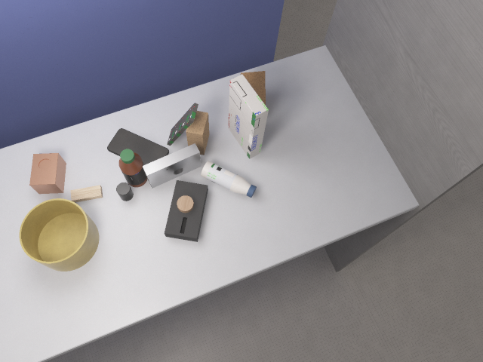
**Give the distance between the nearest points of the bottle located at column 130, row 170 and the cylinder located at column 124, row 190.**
0.9 centimeters

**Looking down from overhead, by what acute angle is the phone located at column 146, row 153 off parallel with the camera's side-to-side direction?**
25 deg

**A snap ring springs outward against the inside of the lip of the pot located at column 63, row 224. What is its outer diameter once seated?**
13.5 centimeters

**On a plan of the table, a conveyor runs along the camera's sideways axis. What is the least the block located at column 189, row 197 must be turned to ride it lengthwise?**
81 deg

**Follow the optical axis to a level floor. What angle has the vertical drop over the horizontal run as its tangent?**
68 deg

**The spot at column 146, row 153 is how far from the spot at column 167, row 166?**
11.7 centimeters

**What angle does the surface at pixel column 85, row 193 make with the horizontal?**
1 deg

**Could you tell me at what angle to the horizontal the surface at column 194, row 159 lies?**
89 deg

